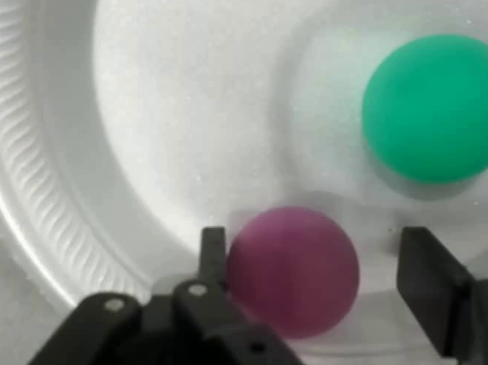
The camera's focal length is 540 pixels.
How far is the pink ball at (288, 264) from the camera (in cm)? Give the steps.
True size: about 4.1 cm
Opposite edges: (242, 229), (348, 311)
Size in pixels = sqrt((348 - 242)^2 + (311 - 229)^2) = 134 px
Depth = focal length * true size / size in pixels = 540 * 4.1 / 134 = 16.5 cm
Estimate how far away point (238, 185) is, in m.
0.18
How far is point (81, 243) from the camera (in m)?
0.18
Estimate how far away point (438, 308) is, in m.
0.14
